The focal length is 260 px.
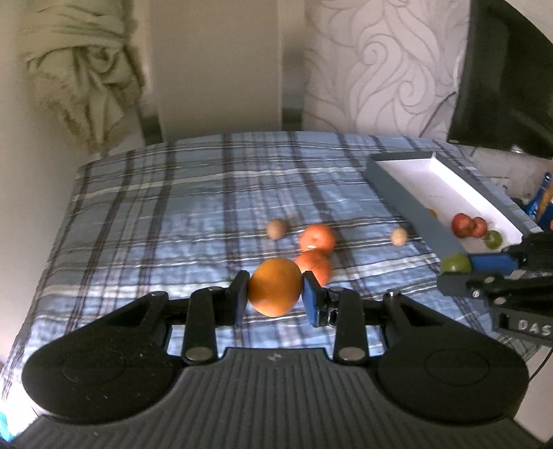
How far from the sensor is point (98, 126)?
0.408m

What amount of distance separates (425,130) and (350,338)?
2.716 ft

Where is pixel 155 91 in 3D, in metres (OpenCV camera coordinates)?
(-0.274, -0.287, 0.494)

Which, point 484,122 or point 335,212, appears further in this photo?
point 484,122

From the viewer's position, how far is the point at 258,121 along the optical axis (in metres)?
0.582

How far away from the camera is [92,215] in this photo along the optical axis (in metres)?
0.350

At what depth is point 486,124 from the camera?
0.589 m

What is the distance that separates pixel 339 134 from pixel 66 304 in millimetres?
564

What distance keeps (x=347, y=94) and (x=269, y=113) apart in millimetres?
219

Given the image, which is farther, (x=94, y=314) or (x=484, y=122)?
(x=484, y=122)

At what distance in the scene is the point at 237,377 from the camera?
0.051 metres

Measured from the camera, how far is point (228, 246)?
0.997ft

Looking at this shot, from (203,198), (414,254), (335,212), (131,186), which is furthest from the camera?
(131,186)

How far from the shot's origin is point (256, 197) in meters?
0.379

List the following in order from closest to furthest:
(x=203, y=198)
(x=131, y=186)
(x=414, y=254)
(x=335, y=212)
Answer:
(x=414, y=254) < (x=335, y=212) < (x=203, y=198) < (x=131, y=186)

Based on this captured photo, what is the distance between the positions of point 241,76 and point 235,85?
2.6 centimetres

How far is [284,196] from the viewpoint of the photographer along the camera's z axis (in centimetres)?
38.1

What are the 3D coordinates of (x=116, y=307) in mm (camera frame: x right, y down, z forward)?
(-173, 98, 230)

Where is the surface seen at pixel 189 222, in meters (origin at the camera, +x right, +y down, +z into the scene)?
(-0.116, 0.007, 0.337)

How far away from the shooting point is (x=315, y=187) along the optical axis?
1.306 feet

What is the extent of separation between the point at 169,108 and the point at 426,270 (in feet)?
1.950

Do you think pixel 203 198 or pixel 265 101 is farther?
pixel 265 101

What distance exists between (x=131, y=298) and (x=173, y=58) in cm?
49.1
